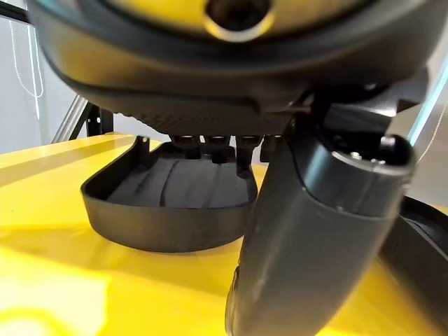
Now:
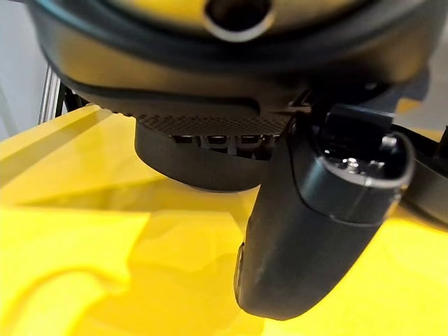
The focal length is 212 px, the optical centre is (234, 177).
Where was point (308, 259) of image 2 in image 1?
on the gripper
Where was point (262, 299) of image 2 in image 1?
on the gripper
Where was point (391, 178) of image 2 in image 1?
on the gripper
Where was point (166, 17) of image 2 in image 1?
on the gripper
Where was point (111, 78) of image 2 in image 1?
on the gripper
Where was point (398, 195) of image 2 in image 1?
on the gripper
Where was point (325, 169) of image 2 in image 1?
on the gripper
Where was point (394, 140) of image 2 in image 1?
on the gripper
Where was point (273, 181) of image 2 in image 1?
on the gripper
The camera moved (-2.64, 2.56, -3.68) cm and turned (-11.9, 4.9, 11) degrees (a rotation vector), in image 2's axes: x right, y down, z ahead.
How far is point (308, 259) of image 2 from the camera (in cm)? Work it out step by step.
Same point in image 1: it moves with the camera, so can't triangulate
Depth: about 6.5 cm
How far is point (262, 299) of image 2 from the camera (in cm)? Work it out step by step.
Same point in image 1: it moves with the camera, so can't triangulate
Depth: about 7.7 cm
